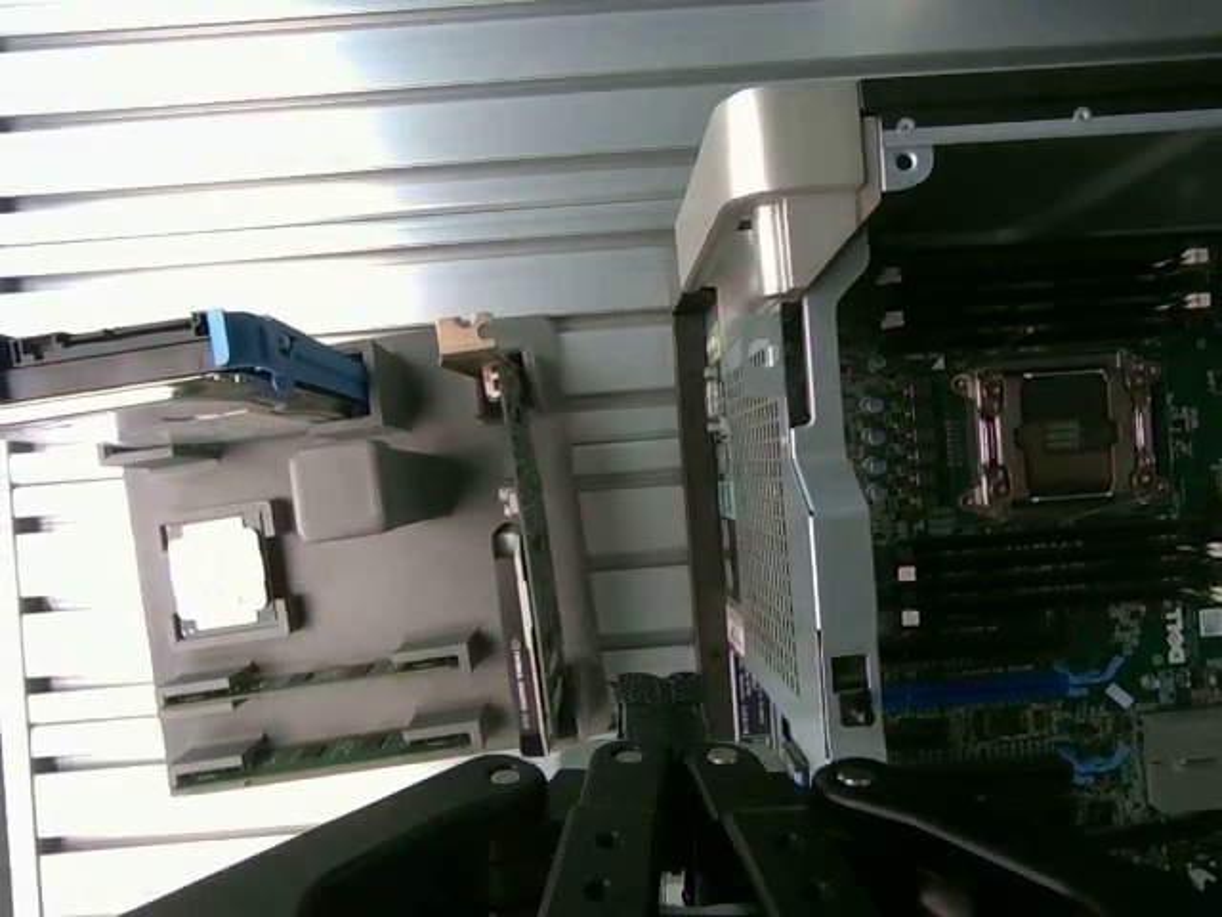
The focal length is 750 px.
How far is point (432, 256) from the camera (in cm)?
37.3
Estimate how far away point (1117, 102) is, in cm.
20.8
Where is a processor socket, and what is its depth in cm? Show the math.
Location: (1062, 428)
Edge pixels: (974, 443), (1152, 424)
Size in the image = √((1152 - 974)² + (443 - 424)²) = 179 px
Physical size ≈ 8.6 cm
Distance from the camera = focal length × physical size / size in the image = 750 × 8.6 / 179 = 36.0 cm
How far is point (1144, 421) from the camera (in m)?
0.35
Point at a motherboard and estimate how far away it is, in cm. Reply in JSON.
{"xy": [1033, 390], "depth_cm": 35.3}
